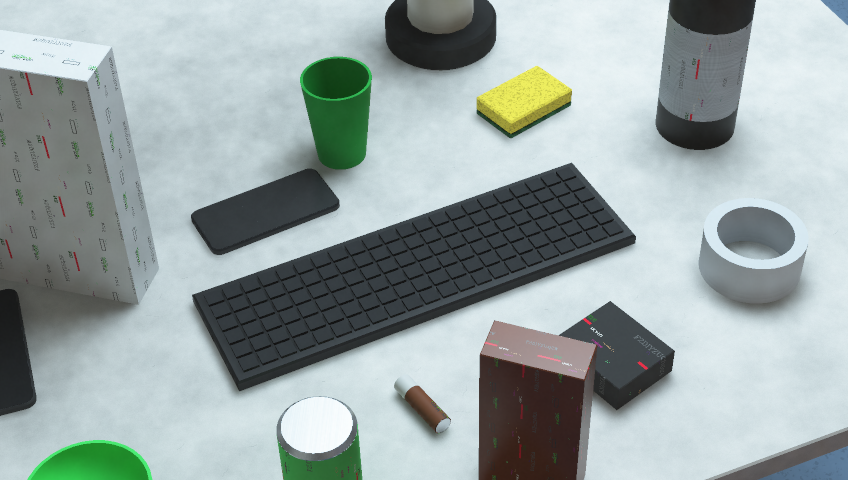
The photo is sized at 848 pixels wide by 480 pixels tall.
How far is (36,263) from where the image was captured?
1.422 meters

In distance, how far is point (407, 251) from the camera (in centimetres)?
145.2

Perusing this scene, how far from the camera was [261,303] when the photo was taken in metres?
1.404

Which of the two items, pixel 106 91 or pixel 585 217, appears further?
pixel 585 217

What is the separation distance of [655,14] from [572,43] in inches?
4.74

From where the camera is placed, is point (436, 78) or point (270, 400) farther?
point (436, 78)

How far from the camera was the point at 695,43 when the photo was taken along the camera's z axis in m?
1.482

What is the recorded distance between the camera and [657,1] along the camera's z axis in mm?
1782

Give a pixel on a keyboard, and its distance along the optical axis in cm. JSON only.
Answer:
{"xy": [407, 274], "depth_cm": 142.4}

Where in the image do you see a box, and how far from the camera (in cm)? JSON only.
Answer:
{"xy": [534, 404], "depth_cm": 115.7}

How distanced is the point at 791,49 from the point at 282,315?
72.2cm

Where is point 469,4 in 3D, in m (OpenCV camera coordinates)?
(0.053, -0.276, 1.679)

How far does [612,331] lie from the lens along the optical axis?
4.413 feet

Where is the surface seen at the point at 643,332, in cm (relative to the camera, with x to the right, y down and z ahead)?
(20.6, 8.7, 134.3)

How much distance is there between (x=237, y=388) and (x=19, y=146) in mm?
300

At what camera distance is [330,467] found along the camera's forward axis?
1145 millimetres

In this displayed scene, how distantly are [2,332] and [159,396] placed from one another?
7.07 inches

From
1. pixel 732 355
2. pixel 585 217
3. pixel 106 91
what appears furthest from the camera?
pixel 585 217

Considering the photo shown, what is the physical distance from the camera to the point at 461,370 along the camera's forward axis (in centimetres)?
135.4
